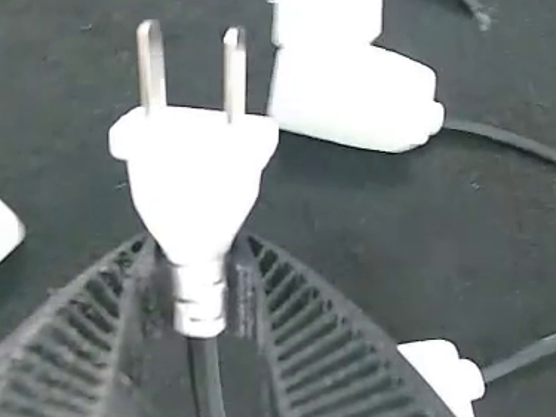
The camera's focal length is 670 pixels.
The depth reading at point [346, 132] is 221 millimetres.
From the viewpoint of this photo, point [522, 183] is 247 millimetres away.
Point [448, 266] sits 234 millimetres from the camera.
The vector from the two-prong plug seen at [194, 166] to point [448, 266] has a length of 151 millimetres.
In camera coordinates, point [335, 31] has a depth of 216 millimetres.
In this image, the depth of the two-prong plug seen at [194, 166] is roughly 103 millimetres.
